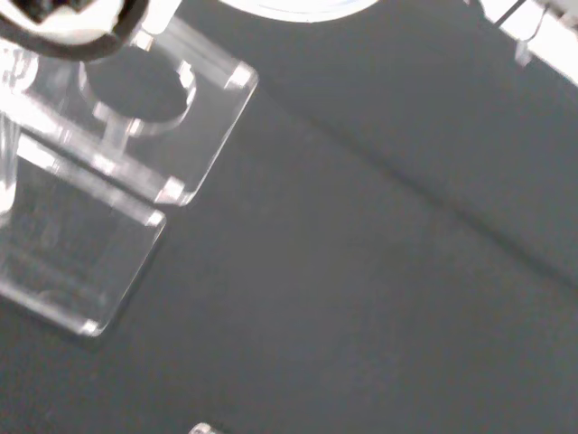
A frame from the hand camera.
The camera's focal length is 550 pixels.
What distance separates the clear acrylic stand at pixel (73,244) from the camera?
38.9 centimetres

